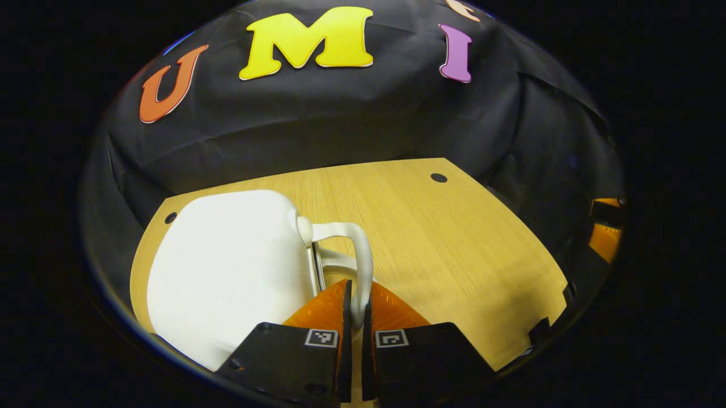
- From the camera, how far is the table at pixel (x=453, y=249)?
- 28.1 cm
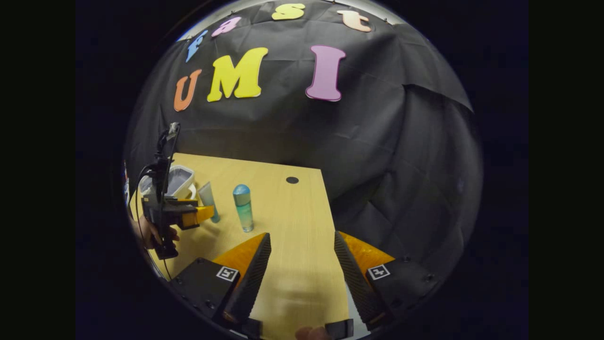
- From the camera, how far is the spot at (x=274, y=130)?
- 69.9 cm
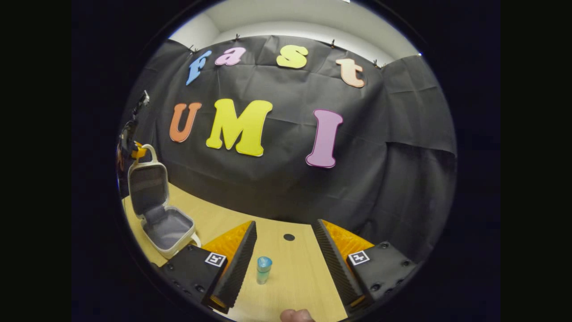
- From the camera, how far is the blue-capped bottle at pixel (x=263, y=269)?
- 26.9 cm
